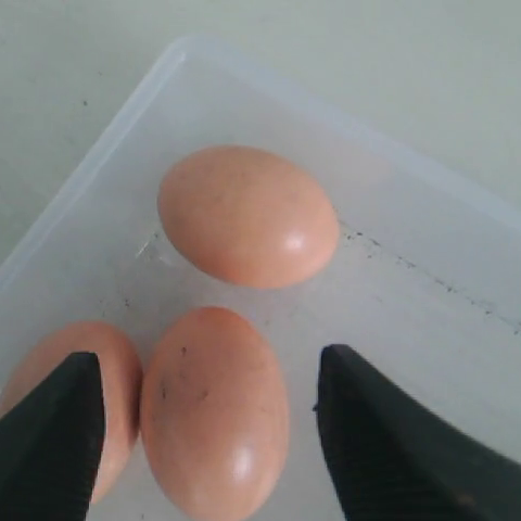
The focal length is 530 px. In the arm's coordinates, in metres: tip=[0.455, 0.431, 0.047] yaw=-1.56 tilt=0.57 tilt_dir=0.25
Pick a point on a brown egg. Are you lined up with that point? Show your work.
Brown egg: pixel (215, 406)
Going straight down, the gripper lands at: (219, 383)
Error right in the image ≈ -0.001 m
Error up in the image ≈ -0.006 m
Image right, in the arm's axes = (cos(yaw), sin(yaw)) = (cos(-1.56), sin(-1.56)) = (0.011, -1.000)
Image up, in the arm's axes = (-sin(yaw), cos(yaw)) = (1.000, 0.011)
Move = error right · image right + error up · image up = -0.001 · (0.011, -1.000) + (-0.006) · (1.000, 0.011) = (-0.006, 0.001) m
Target = tip + move = (0.455, 0.431) + (-0.006, 0.001) = (0.449, 0.432) m
Length of the move = √((-0.006)² + 0.001²) = 0.006 m
Lined up (within 0.02 m)? 0.006 < 0.02, so yes
